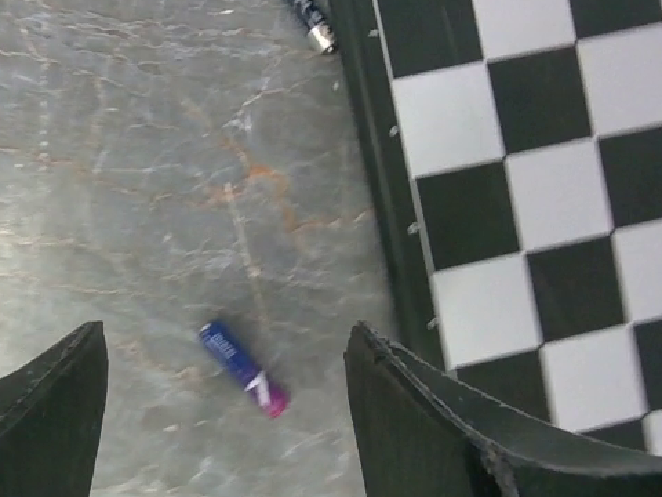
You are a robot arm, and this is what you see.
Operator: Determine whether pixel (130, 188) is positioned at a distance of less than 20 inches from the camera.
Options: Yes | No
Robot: Yes
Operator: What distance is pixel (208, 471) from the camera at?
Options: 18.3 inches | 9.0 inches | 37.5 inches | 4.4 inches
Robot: 9.0 inches
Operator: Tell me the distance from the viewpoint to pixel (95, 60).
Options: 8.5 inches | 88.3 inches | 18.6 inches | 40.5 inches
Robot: 8.5 inches
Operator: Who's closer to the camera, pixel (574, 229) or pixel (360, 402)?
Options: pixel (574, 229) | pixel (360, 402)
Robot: pixel (360, 402)
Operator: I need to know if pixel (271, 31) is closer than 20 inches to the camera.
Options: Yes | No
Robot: Yes
